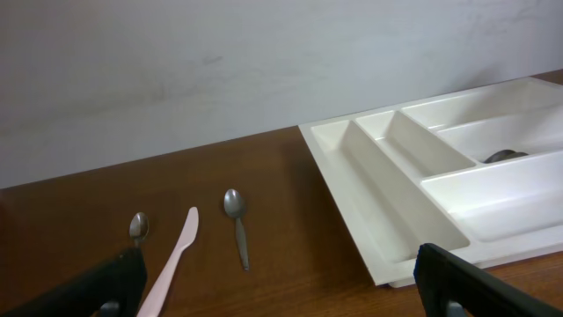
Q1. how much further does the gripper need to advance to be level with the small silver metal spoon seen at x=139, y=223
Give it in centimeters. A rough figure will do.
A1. Still 25cm.

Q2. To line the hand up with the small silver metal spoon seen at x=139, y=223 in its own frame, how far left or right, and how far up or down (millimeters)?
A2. It's 201mm to the left and 184mm down.

